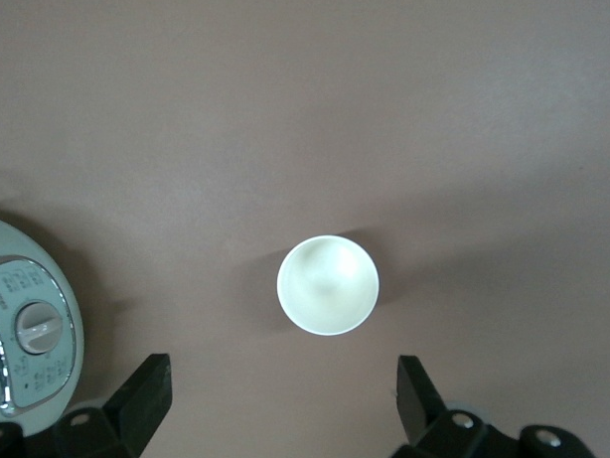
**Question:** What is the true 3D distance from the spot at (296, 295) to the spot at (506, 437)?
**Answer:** 23.8 cm

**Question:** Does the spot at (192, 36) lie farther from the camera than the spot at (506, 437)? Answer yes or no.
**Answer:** yes

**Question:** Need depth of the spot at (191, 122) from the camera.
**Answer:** 37.0 cm

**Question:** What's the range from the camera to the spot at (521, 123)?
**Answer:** 35.8 cm

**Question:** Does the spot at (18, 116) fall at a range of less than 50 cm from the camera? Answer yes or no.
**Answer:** yes

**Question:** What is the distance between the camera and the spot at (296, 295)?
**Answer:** 33.4 cm

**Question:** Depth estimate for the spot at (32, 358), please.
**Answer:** 29.3 cm

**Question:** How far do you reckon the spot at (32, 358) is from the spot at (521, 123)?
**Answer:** 46.1 cm

